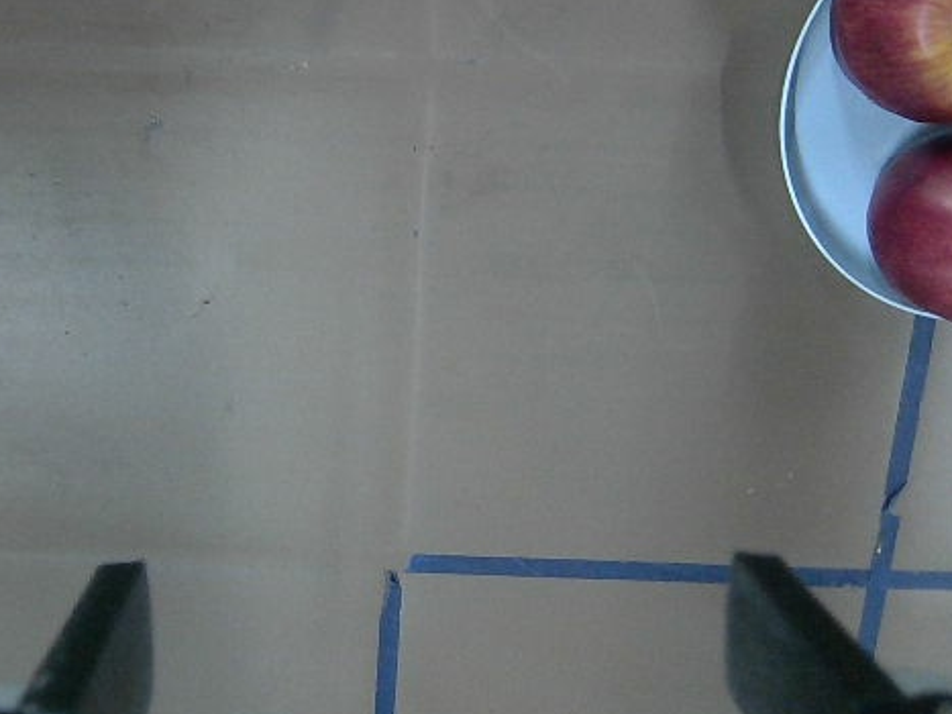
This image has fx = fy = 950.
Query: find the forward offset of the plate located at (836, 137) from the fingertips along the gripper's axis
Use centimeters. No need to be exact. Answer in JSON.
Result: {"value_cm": 26}
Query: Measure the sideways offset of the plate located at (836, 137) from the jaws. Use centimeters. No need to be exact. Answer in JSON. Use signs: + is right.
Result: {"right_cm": 19}
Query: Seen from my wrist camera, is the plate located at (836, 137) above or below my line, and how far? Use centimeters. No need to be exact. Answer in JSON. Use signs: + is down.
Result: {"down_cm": -7}
